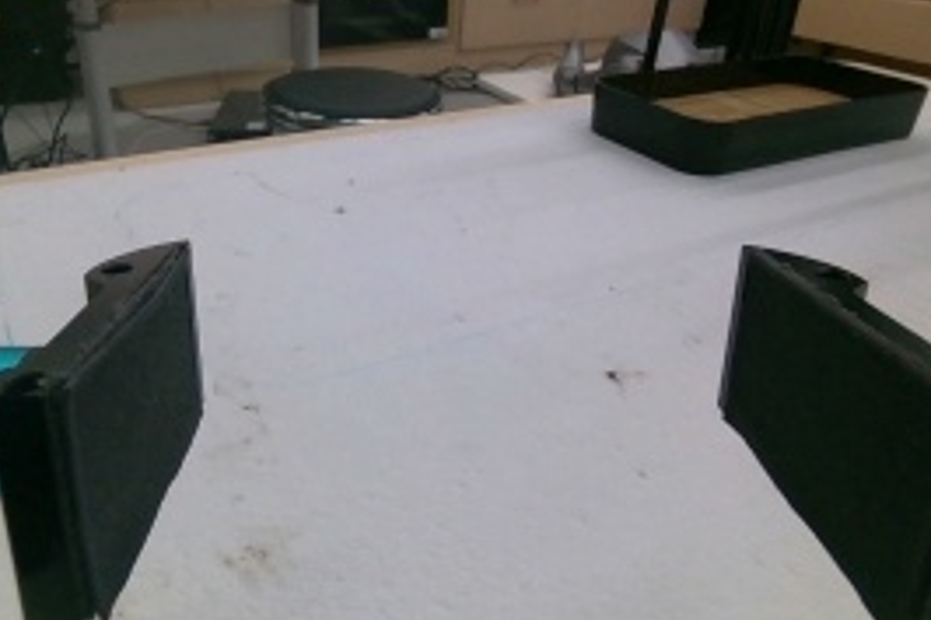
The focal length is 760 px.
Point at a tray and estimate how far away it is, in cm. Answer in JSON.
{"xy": [680, 120], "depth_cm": 40.3}
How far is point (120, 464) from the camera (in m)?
0.077
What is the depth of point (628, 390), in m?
0.241
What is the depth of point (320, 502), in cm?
19.6
